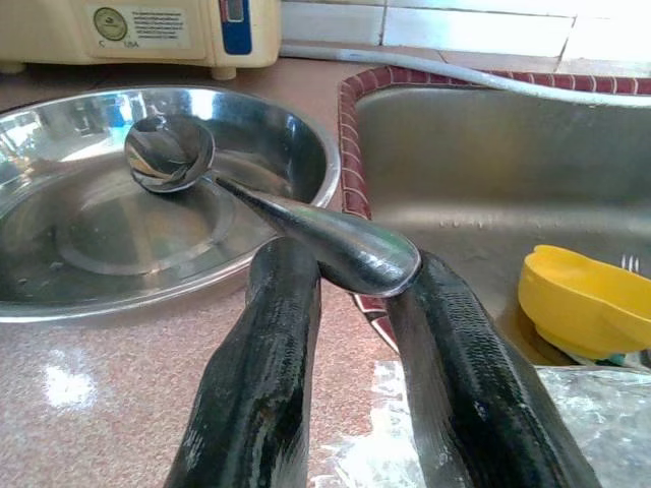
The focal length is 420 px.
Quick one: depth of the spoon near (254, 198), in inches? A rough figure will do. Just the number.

4

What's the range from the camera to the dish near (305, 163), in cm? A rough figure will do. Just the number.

19

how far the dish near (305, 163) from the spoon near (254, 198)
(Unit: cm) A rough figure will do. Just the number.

8

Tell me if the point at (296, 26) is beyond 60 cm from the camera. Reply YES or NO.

NO

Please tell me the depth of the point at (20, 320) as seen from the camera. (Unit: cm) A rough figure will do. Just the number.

10

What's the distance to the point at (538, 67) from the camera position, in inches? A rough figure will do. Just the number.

16

